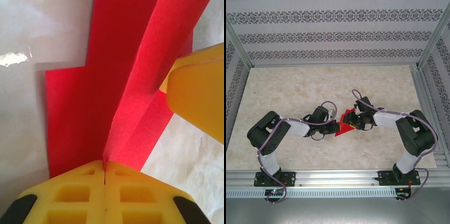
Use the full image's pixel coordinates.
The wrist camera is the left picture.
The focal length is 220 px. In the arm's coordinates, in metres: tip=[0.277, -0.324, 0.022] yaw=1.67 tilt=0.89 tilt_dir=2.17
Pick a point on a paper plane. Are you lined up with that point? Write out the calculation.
Paper plane: pixel (121, 39)
Spot straight below the gripper: (93, 166)
Error right in the image ≈ 0.004 m
Error up in the image ≈ 0.056 m
Image right, in the arm's axes = (cos(yaw), sin(yaw)) = (cos(1.67), sin(1.67)) = (-0.099, 0.995)
Image up, in the arm's axes = (-sin(yaw), cos(yaw)) = (-0.995, -0.099)
Move = error right * image right + error up * image up = 0.004 * (-0.099, 0.995) + 0.056 * (-0.995, -0.099) = (-0.056, -0.002) m
Goal = tip + move = (0.277, -0.324) + (-0.056, -0.002) = (0.221, -0.326) m
Distance to move = sqrt((-0.056)^2 + (-0.002)^2) = 0.056 m
Lined up (within 0.02 m)? 0.056 >= 0.02, so no
